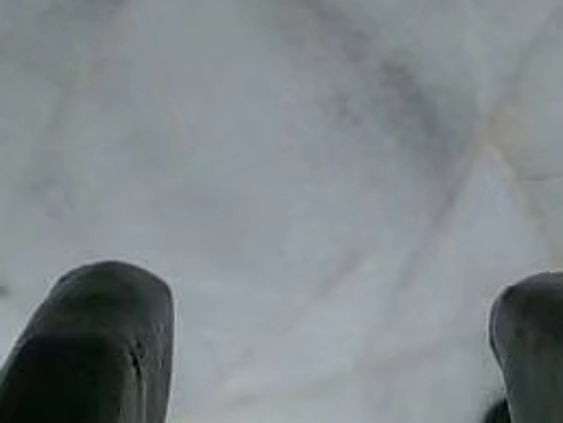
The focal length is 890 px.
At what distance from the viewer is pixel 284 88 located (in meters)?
0.678

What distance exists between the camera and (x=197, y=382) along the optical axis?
2.176 ft

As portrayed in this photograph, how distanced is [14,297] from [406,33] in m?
0.370

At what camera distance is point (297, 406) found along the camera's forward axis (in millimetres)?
648

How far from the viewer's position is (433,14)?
2.182 feet

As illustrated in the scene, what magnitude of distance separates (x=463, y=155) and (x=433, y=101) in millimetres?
47

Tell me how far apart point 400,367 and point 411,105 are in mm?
194

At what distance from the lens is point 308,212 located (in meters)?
0.664

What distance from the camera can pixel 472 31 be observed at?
0.658 m

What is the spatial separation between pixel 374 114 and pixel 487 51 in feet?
0.311

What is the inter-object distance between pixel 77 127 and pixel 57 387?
2.161 feet

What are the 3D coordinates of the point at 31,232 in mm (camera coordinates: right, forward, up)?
(-200, 704, -17)

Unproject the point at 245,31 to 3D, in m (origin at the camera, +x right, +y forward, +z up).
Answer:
(-0.028, 0.688, 0.139)

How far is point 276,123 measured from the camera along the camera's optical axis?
676mm

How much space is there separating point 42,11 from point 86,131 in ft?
0.360

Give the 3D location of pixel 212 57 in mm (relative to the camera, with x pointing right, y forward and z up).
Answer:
(-53, 691, 119)

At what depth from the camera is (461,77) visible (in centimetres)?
65.6

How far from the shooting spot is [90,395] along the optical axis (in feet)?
0.220
